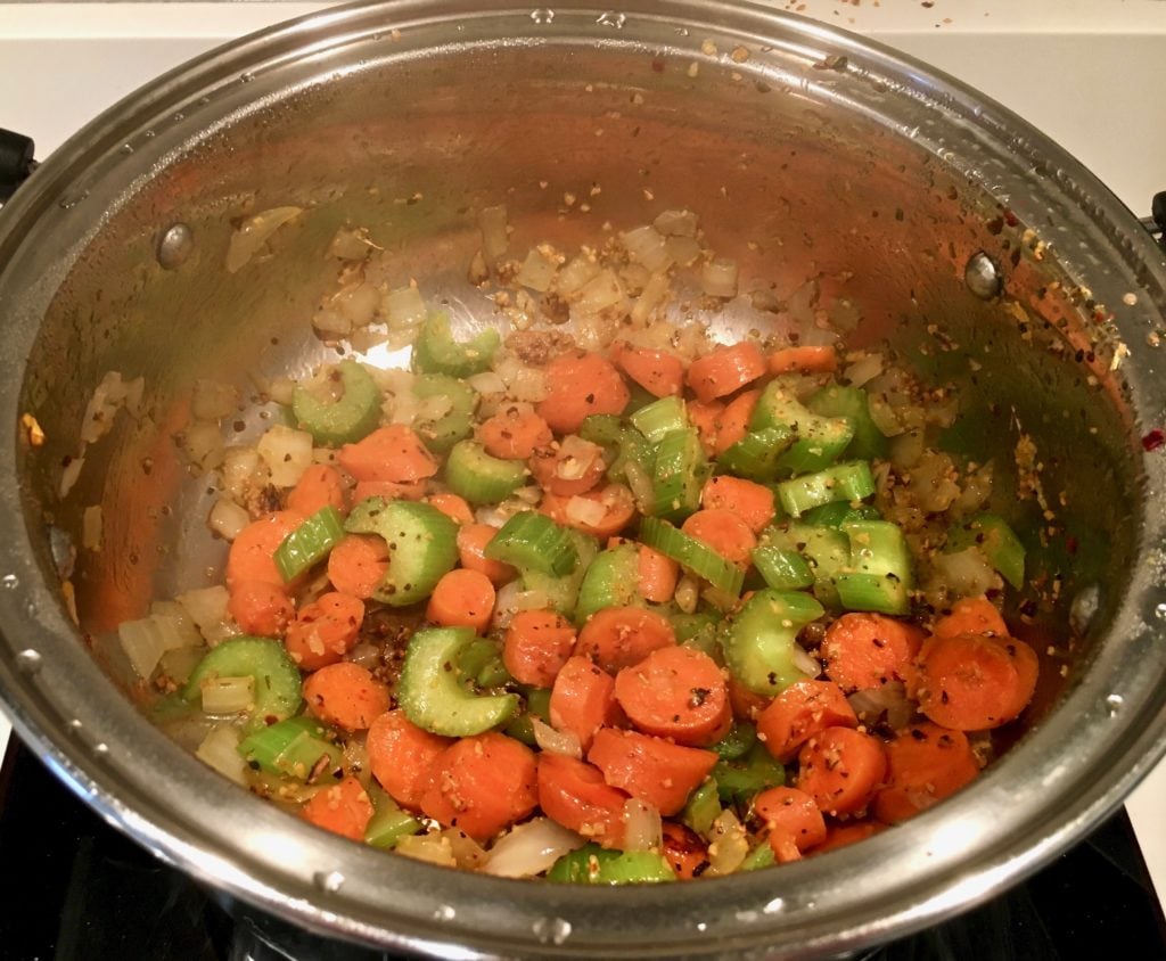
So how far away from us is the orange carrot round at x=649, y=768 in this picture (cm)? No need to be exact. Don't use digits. thirty-seven centimetres
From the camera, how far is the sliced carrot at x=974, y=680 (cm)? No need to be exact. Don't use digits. thirty-eight centimetres
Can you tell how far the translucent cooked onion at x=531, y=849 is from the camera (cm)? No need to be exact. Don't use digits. thirty-six centimetres
